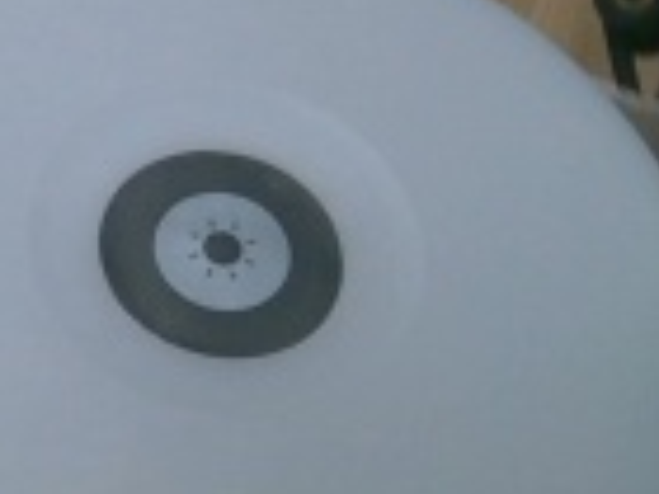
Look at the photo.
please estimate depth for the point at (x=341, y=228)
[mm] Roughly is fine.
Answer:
Roughly 76 millimeters
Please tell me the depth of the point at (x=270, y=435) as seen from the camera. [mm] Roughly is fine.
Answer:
Roughly 68 millimeters
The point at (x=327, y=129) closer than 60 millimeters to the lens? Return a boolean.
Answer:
False
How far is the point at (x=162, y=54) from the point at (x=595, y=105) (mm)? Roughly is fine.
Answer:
Roughly 35 millimeters
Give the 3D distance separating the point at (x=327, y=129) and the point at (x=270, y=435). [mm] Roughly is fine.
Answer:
Roughly 24 millimeters
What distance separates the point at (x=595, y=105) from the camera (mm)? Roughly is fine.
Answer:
Roughly 88 millimeters
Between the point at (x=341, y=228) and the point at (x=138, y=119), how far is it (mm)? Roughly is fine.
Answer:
Roughly 17 millimeters
